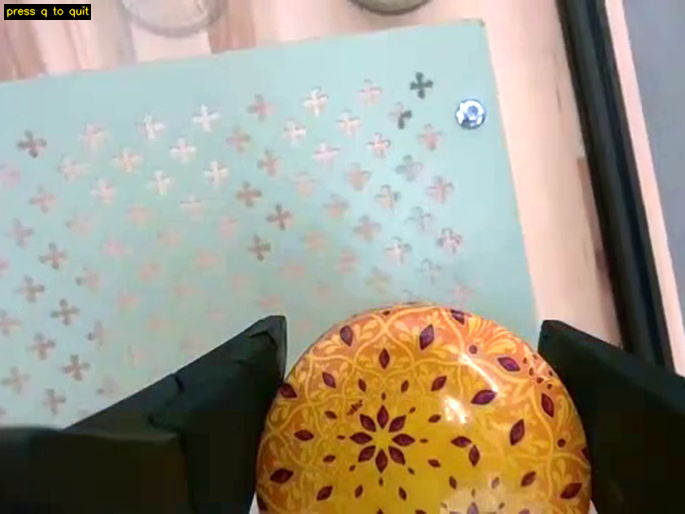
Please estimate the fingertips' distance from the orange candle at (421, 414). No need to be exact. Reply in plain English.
The straight-line distance between the gripper tips and the orange candle at (421, 414) is 0.03 m.
